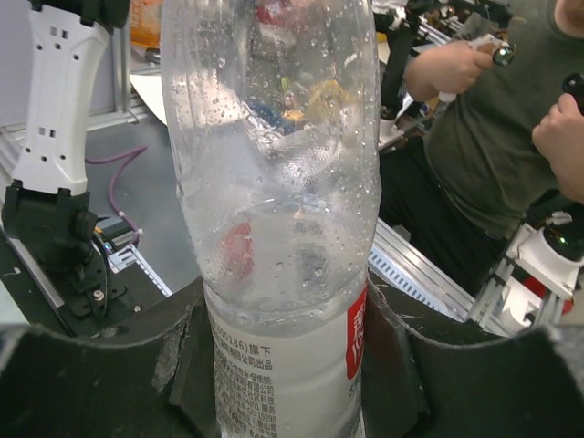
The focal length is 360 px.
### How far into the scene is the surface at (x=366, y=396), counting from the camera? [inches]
~4.1 in

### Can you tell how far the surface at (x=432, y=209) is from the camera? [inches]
~34.1 in

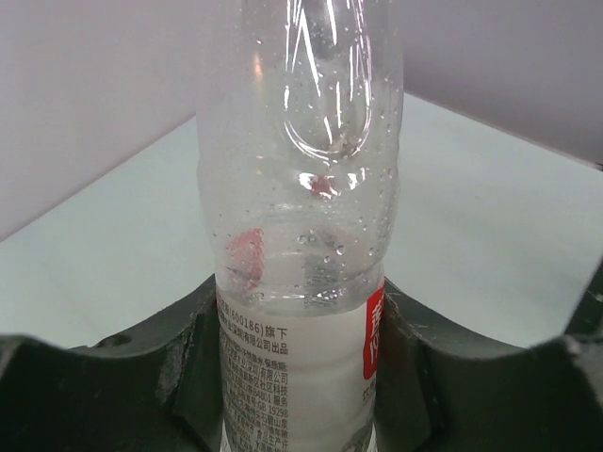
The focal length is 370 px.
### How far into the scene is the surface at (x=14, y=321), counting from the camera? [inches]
~19.6 in

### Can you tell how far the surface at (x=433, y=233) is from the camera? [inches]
~20.8 in

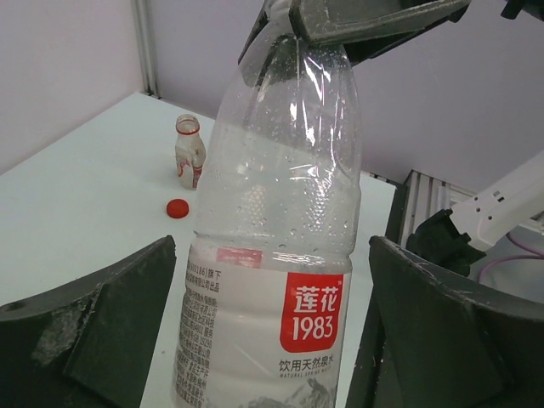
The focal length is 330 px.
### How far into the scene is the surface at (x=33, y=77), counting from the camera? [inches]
~24.0 in

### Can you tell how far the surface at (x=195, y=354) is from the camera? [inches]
~4.4 in

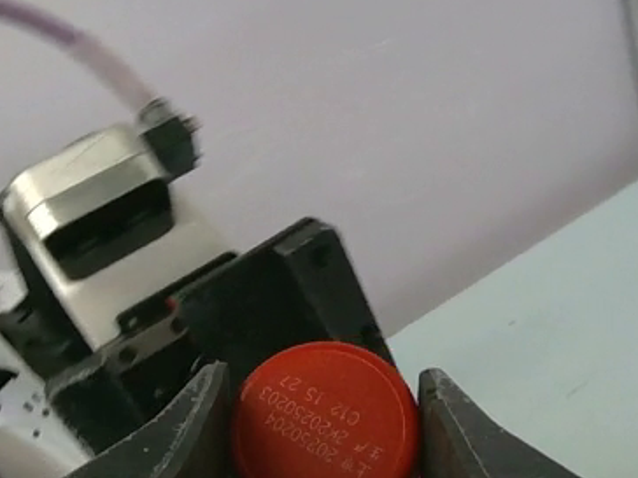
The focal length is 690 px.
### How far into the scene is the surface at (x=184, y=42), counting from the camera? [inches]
~29.6 in

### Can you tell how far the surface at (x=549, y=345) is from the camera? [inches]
~30.2 in

